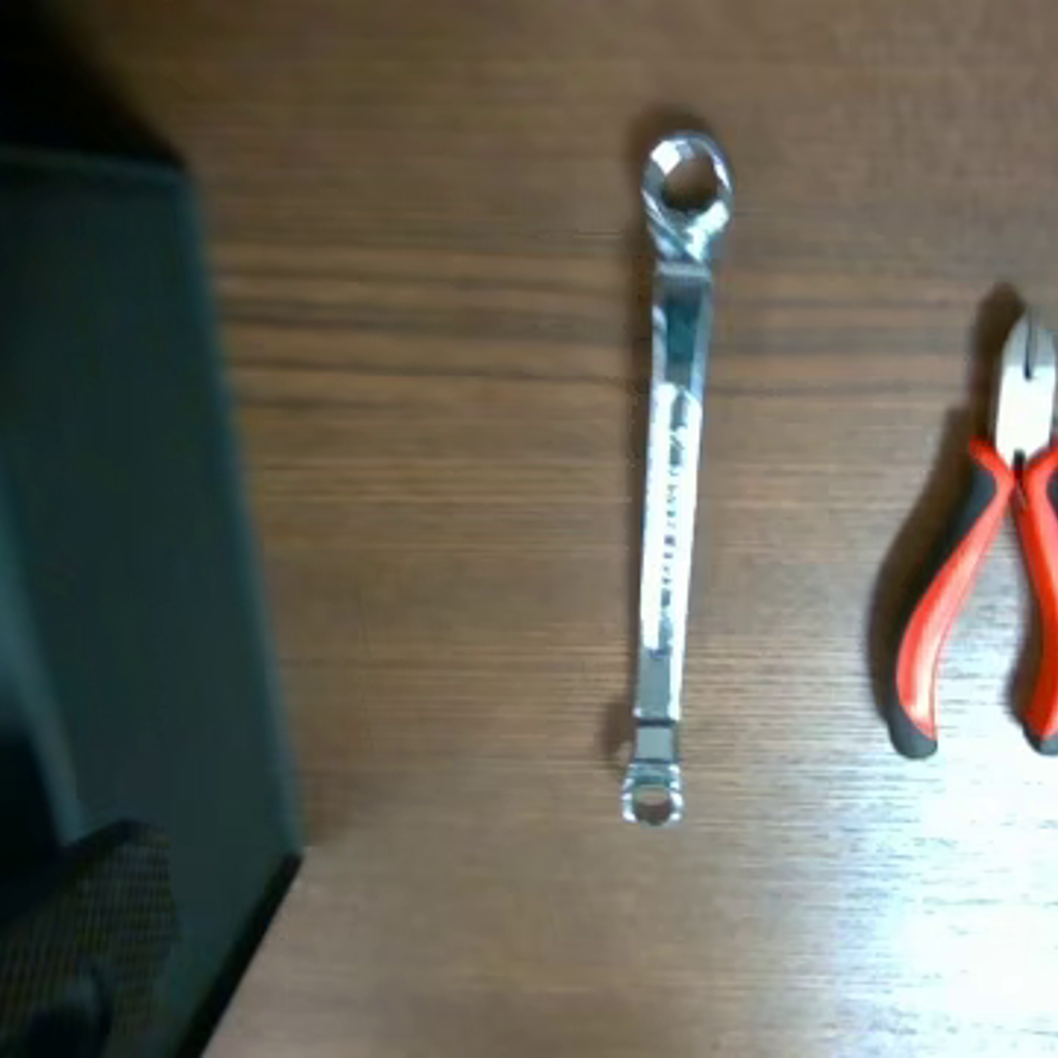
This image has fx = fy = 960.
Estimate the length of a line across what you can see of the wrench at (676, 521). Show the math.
Physical size ≈ 16.7 cm
Opposite edges: (667, 822), (688, 134)
Size in pixels = √((688 - 667)² + (822 - 134)²) = 688 px
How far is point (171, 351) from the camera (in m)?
0.202
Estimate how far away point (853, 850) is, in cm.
26.4
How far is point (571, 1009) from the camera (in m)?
0.284
